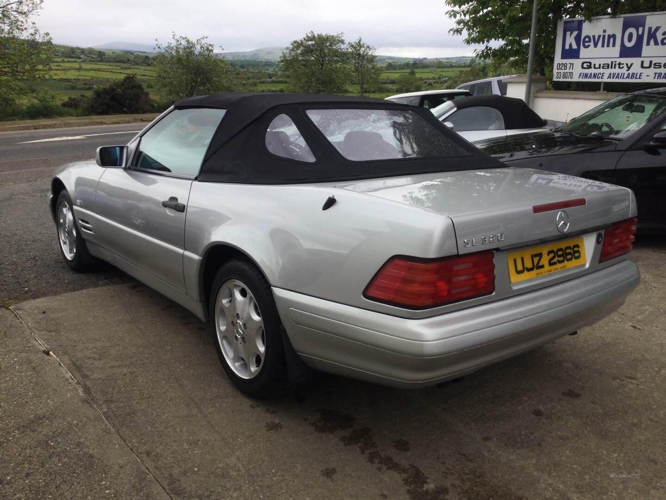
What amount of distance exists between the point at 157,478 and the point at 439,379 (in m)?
1.17

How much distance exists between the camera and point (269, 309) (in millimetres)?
2615

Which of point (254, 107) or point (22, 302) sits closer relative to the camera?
point (254, 107)

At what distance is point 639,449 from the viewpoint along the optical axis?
2.48 m

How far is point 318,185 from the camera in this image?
2641mm

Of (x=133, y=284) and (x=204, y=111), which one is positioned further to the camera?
(x=133, y=284)

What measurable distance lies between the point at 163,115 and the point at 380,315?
2.39m

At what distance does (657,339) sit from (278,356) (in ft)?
7.92

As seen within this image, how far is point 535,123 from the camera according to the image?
8.22m

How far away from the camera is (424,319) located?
2195mm

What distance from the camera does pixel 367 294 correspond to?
2.26m

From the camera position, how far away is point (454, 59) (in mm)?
69250

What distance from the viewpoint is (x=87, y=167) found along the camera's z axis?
4.50m

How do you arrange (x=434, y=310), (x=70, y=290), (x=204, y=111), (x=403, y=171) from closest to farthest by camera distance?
(x=434, y=310) < (x=403, y=171) < (x=204, y=111) < (x=70, y=290)

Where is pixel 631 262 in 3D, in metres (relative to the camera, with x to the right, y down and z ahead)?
(1.53, 0.07, 3.01)

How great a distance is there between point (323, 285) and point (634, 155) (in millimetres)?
4199

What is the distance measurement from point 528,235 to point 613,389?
3.85 ft

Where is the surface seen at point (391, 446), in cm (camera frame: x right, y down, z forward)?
(25, 85, 254)

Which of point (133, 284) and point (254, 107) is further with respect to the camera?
point (133, 284)

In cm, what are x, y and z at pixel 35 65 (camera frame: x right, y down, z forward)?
(-1108, -684, 2181)

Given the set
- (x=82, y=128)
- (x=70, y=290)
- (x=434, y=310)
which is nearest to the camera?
(x=434, y=310)

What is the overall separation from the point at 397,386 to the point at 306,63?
3619cm

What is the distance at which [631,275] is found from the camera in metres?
2.90
